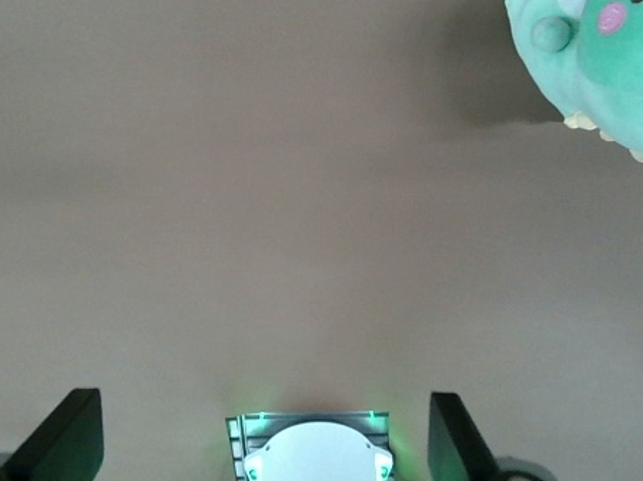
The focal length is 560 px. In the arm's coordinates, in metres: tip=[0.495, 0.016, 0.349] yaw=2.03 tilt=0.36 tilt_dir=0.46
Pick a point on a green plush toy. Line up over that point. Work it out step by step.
Green plush toy: at (639, 48)
Where the gripper would land: (289, 82)
Error right in the image ~ 0.195 m
Error up in the image ~ 0.063 m
Image right, in the arm's axes = (cos(yaw), sin(yaw)) = (cos(2.03), sin(2.03)) = (-0.443, 0.896)
Image up, in the arm's axes = (-sin(yaw), cos(yaw)) = (-0.896, -0.443)
Move = error right * image right + error up * image up = 0.195 * (-0.443, 0.896) + 0.063 * (-0.896, -0.443) = (-0.143, 0.147) m
Goal = tip + move = (0.495, 0.016) + (-0.143, 0.147) = (0.352, 0.163) m
Distance to move = sqrt((-0.143)**2 + 0.147**2) = 0.205 m
Lined up before moving (within 0.02 m)? 0.205 >= 0.02, so no
